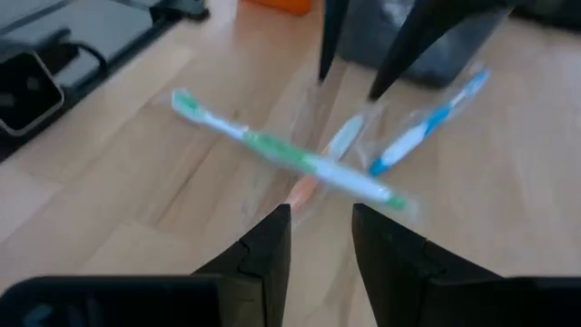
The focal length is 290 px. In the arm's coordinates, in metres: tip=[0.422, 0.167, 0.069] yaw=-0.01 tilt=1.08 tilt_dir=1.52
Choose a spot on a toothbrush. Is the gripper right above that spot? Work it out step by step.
Toothbrush: pixel (279, 151)
Going straight down, the gripper lands at: (301, 281)
Error right in the picture ~ -0.016 m
Error up in the picture ~ 0.084 m
Picture right, in the arm's axes = (cos(yaw), sin(yaw)) = (cos(-0.01), sin(-0.01)) = (1.000, -0.010)
Picture up, in the arm's axes = (-sin(yaw), cos(yaw)) = (0.010, 1.000)
Move = error right * picture right + error up * picture up = -0.016 * (1.000, -0.010) + 0.084 * (0.010, 1.000) = (-0.015, 0.084) m
Target = tip + move = (0.422, 0.167) + (-0.015, 0.084) = (0.407, 0.251) m
Distance to move = sqrt((-0.015)**2 + 0.084**2) = 0.085 m
Lined up (within 0.02 m)? 0.085 >= 0.02, so no
